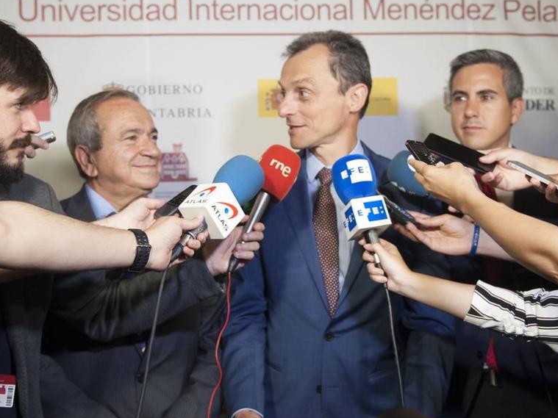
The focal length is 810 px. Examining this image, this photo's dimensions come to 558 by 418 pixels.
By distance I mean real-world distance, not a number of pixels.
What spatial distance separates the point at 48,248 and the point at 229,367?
972mm

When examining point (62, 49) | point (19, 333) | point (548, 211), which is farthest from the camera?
point (62, 49)

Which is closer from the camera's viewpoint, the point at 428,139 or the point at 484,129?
the point at 428,139

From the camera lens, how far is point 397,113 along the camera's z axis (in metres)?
4.19

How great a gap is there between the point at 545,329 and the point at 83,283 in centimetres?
147

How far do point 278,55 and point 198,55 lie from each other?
1.34ft

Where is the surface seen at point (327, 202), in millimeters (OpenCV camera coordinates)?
(176, -24, 2947)

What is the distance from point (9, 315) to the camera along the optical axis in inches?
97.8

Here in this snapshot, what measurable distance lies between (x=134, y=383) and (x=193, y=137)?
162 cm

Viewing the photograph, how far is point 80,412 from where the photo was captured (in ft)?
8.97

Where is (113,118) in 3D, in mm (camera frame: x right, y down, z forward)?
(-713, -390, 3529)

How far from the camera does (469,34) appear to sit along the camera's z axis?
4.23 metres

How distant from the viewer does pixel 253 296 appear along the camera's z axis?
2.86m

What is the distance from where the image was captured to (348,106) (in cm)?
315

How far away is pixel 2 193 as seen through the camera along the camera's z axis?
2.59 metres

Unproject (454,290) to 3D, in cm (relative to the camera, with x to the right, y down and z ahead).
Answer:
(53, 25, 245)

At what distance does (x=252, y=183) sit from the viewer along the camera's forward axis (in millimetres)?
2409

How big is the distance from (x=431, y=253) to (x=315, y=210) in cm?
46

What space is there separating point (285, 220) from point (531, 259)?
1.20 metres

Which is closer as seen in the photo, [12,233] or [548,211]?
[12,233]

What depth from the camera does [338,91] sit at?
316 centimetres

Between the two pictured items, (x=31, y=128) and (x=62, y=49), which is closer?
(x=31, y=128)

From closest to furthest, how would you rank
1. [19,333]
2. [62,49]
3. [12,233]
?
[12,233] → [19,333] → [62,49]
